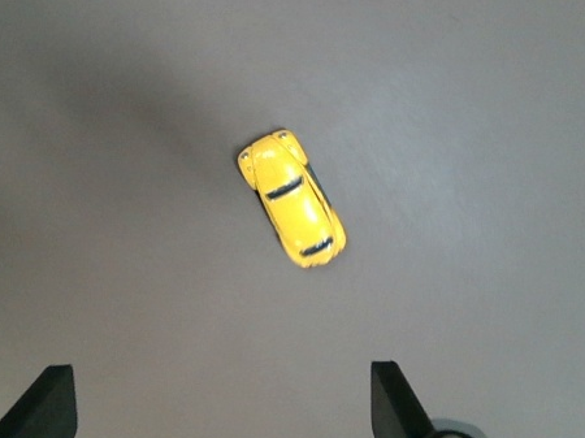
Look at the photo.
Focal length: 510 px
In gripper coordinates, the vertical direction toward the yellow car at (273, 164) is up.
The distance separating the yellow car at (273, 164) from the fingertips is 190 millimeters.
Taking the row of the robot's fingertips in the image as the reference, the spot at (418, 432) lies below it.
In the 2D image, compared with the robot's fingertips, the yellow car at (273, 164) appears higher.
